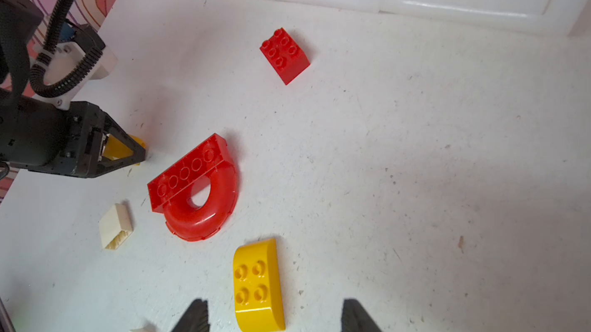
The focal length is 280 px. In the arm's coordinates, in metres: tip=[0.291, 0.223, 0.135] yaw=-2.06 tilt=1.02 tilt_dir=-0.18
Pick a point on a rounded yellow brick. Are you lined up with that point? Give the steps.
Rounded yellow brick: at (258, 278)
Spot straight below the gripper: (353, 314)
Offset right in the image ~ -0.066 m
Offset up in the image ~ 0.022 m
Image right, in the arm's axes = (cos(yaw), sin(yaw)) = (cos(-2.06), sin(-2.06)) = (-0.470, -0.883)
Image up, in the arm's axes = (-sin(yaw), cos(yaw)) = (0.883, -0.470)
Move = offset right * image right + offset up * image up = -0.066 * (-0.470, -0.883) + 0.022 * (0.883, -0.470) = (0.050, 0.048) m
Goal = tip + move = (0.291, 0.223) + (0.050, 0.048) = (0.341, 0.271) m
Distance to move = sqrt(0.050**2 + 0.048**2) = 0.069 m
Lined up (within 0.02 m)? 0.069 >= 0.02, so no
